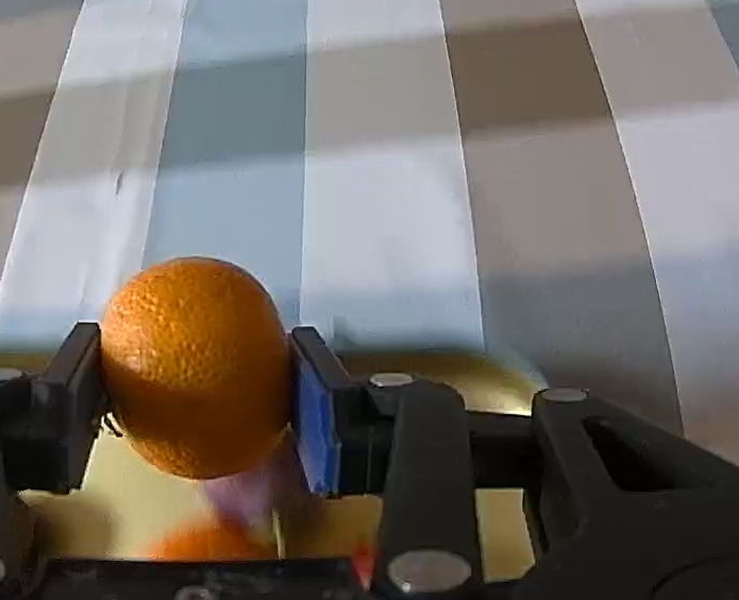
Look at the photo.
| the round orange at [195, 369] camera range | 0.12 metres |
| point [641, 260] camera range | 0.27 metres |
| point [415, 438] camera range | 0.09 metres |
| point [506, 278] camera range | 0.28 metres |
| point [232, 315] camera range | 0.12 metres |
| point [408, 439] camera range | 0.09 metres |
